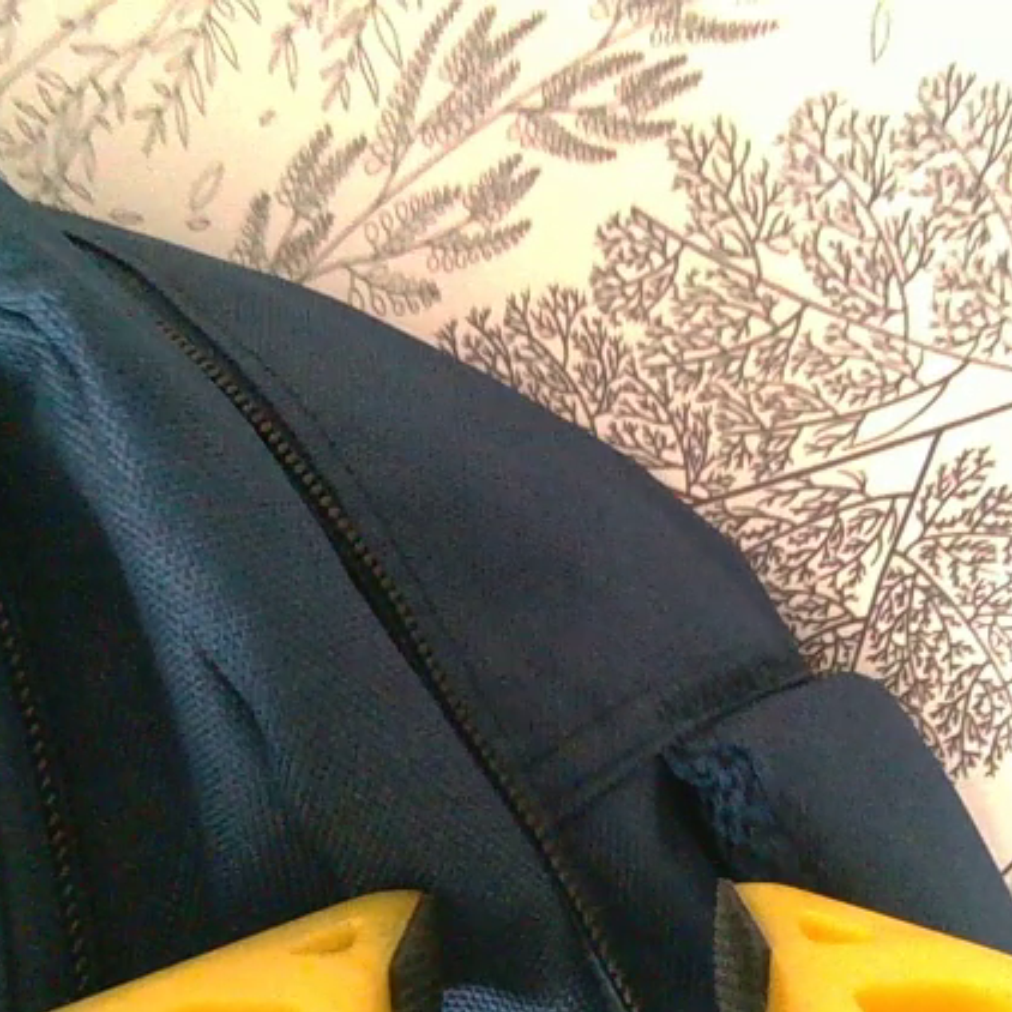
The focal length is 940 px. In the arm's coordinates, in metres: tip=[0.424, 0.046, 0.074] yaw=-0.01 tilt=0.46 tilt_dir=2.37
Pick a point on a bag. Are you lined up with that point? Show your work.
Bag: at (152, 600)
Where the gripper would land: (588, 916)
Error right in the picture ≈ -0.042 m
Error up in the picture ≈ 0.034 m
Picture right, in the arm's axes = (cos(yaw), sin(yaw)) = (cos(-0.01), sin(-0.01)) = (1.000, -0.010)
Picture up, in the arm's axes = (-sin(yaw), cos(yaw)) = (0.010, 1.000)
Move = error right × picture right + error up × picture up = -0.042 × (1.000, -0.010) + 0.034 × (0.010, 1.000) = (-0.042, 0.034) m
Goal = tip + move = (0.424, 0.046) + (-0.042, 0.034) = (0.382, 0.080) m
Length of the move = √((-0.042)² + 0.034²) = 0.054 m
Lined up (within 0.02 m)? 0.054 ≥ 0.02, so no
